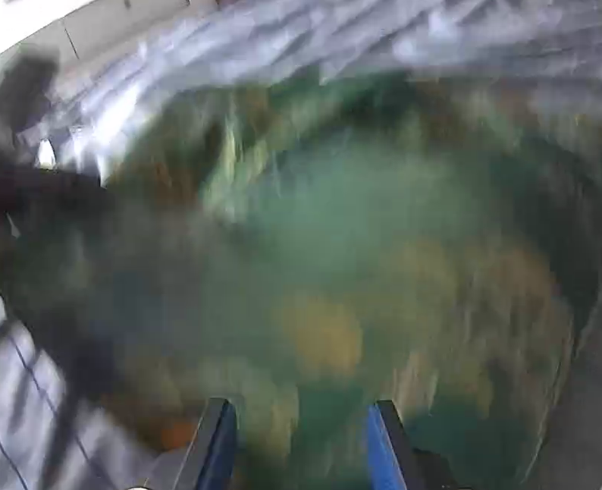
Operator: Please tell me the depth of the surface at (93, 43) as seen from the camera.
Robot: 67.9 in or so.
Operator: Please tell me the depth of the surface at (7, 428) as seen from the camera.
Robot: 10.6 in or so.
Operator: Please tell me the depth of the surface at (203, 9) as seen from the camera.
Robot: 80.3 in or so.
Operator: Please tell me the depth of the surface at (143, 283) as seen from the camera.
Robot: 7.7 in or so.
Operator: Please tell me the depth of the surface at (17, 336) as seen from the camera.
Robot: 13.3 in or so.
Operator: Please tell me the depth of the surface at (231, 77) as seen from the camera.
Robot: 23.8 in or so.
